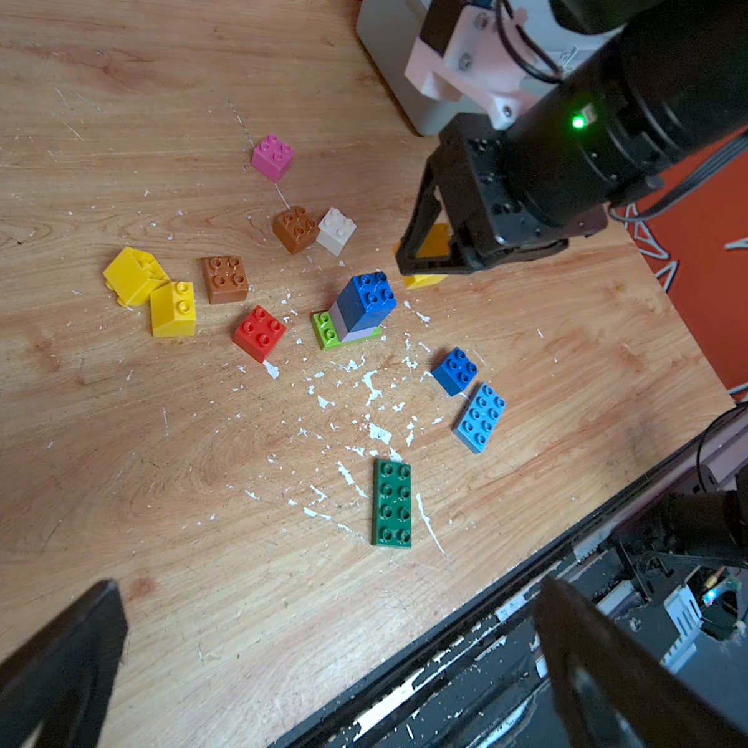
1. in this photo, which way does the pink brick located at (272, 154) have to slide to end up at the blue brick located at (475, 429): right or left?
right
2. Which way in the image, up or down, should the robot move the pink brick located at (272, 154) to put it at the blue brick located at (475, 429)?
down
3. Does the gripper overshoot the pink brick located at (272, 154) with its fingertips when it advances 98 cm in its pointing direction? Yes or no?
yes
